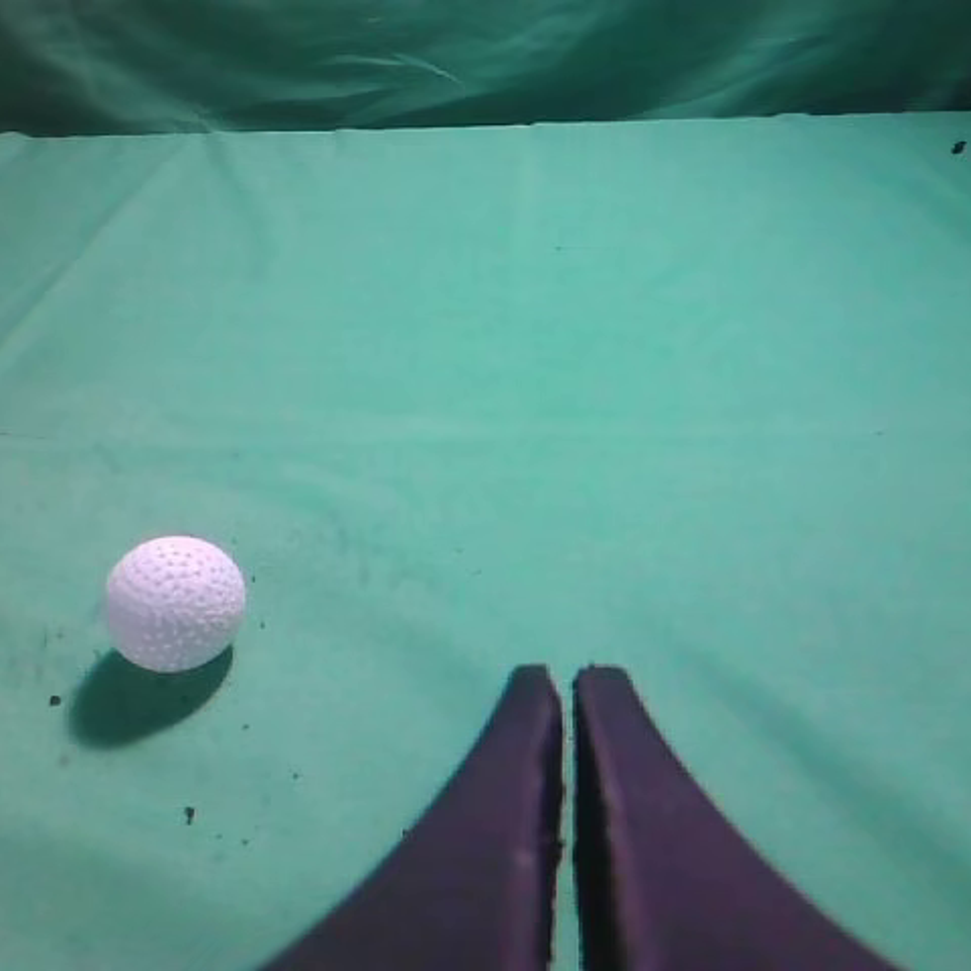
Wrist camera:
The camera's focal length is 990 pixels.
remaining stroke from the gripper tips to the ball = 5.1 inches.
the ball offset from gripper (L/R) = 3.9 inches left.
